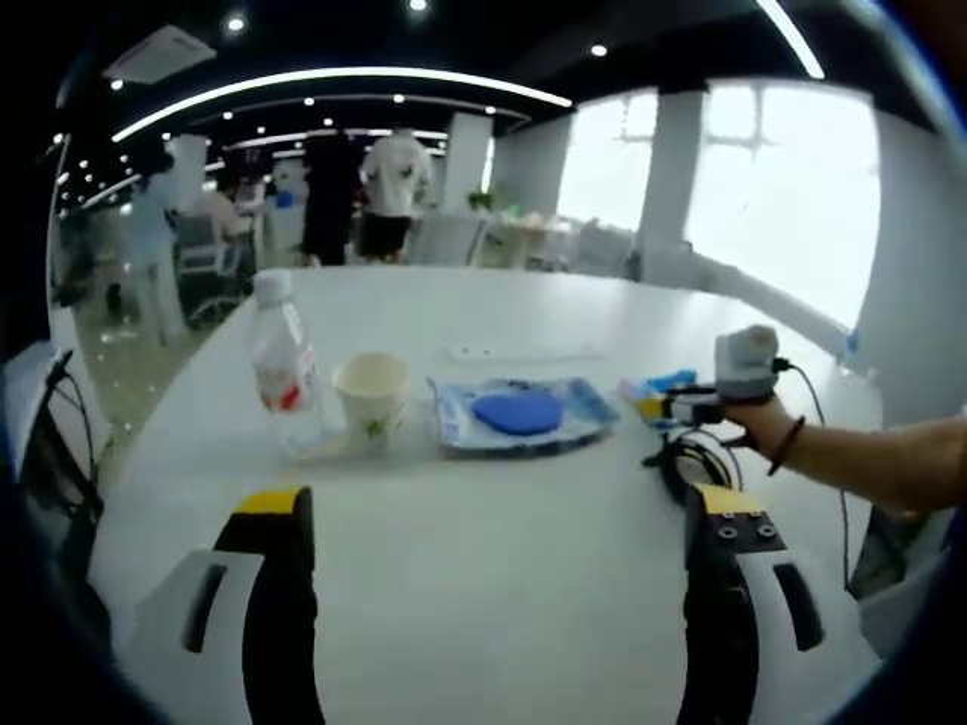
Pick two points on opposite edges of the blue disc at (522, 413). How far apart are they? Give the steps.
Actual size ≈ 10.0 cm
Edges: (478, 418), (563, 410)
Apparent size = √((563 - 478)² + (418 - 410)²) = 85 px
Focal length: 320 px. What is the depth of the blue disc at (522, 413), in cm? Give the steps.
Distance from the camera = focal length × actual size / apparent size = 320 × 10.0 / 85 = 37.6 cm
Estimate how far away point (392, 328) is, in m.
0.538
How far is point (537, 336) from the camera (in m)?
0.590
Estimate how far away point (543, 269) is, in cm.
277.1
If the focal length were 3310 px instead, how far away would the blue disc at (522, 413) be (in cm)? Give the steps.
Distance from the camera = focal length × actual size / apparent size = 3310 × 10.0 / 85 = 389.4 cm
